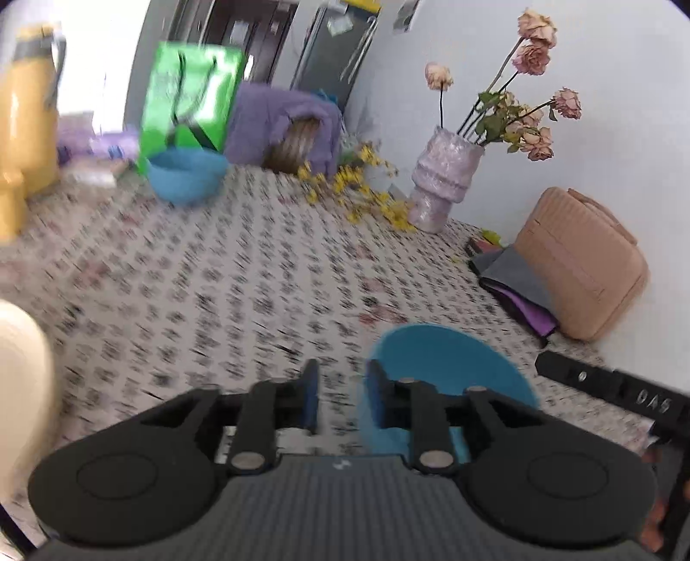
Work out how far point [271, 512] is from point [380, 47]. In cm, please.

297 cm

Quick sanity check: point [530, 295] more than 30 cm out from the camera? Yes or no?

yes

Give an estimate of the distance between point [530, 295] and point [294, 417]. In cm, please.

57 cm

Please compare point [581, 305] and point [377, 187] and say which is nearer to the camera.

point [581, 305]

Is point [380, 47] nearer than 300 cm to the camera or not? Yes or no?

yes

If I'm looking through this camera, how far away is point [294, 417]? In cm, please.

9 cm

